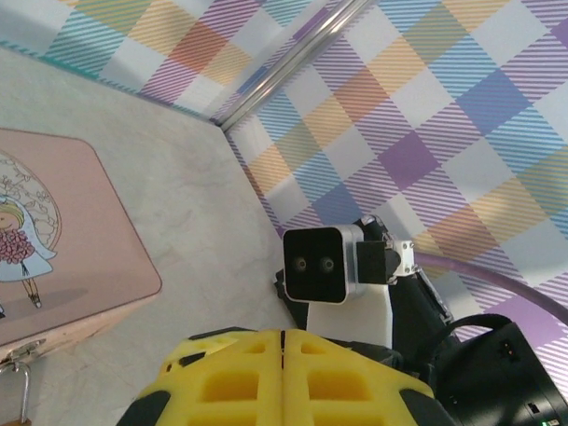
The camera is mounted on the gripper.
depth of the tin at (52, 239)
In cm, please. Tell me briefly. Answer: Around 27.5 cm.
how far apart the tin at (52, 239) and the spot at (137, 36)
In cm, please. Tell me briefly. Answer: About 45.0 cm, straight-line.
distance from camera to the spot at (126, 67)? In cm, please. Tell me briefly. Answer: Estimated at 63.5 cm.
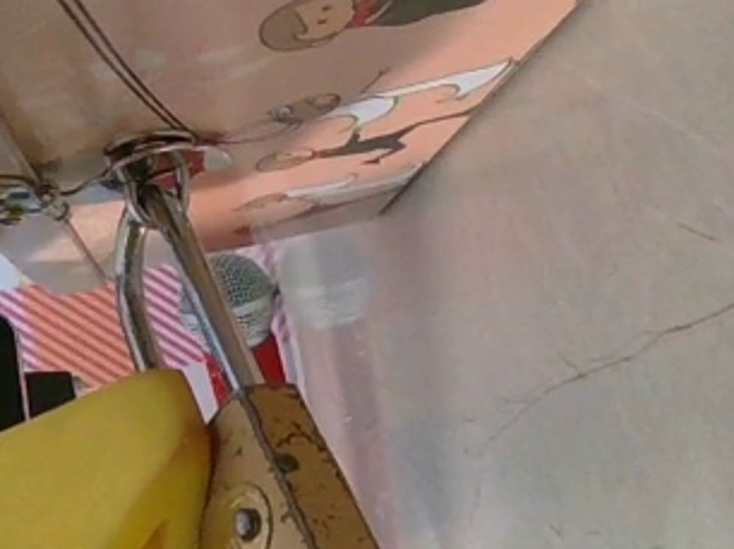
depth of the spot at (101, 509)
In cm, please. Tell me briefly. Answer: Around 9.8 cm.
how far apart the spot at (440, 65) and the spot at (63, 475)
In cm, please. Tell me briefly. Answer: About 7.2 cm, straight-line.
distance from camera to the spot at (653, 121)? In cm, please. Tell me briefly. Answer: Estimated at 11.3 cm.
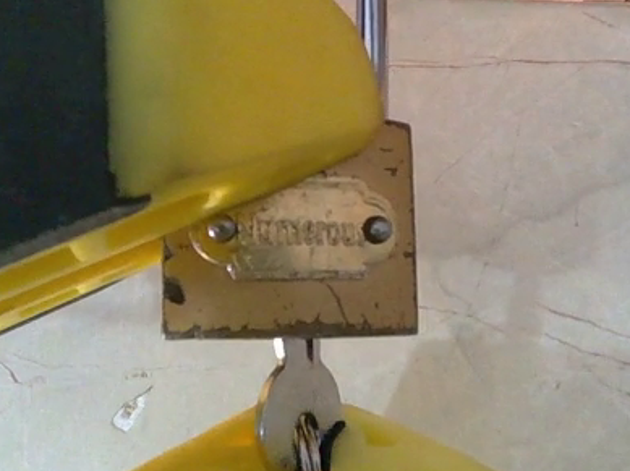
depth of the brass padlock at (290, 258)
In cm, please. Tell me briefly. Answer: Around 6.9 cm.
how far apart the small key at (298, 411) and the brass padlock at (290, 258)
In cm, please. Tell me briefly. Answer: About 2.3 cm, straight-line.
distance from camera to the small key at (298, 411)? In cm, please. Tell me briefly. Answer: Estimated at 8.1 cm.
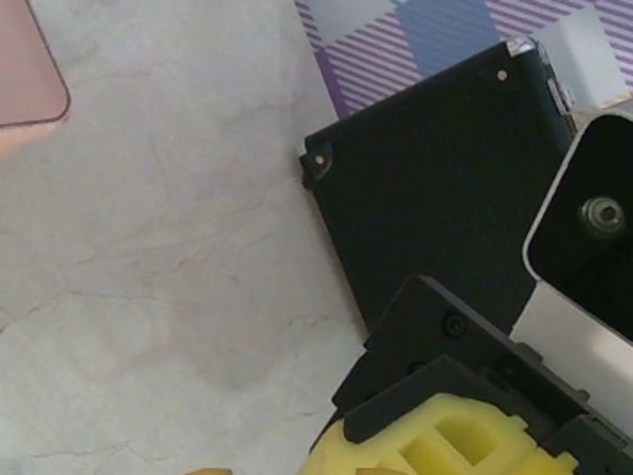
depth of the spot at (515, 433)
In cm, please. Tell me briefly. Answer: Around 13.6 cm.
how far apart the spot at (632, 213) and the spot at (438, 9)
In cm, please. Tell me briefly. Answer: About 62.8 cm, straight-line.
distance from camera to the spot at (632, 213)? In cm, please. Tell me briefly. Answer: Estimated at 13.8 cm.
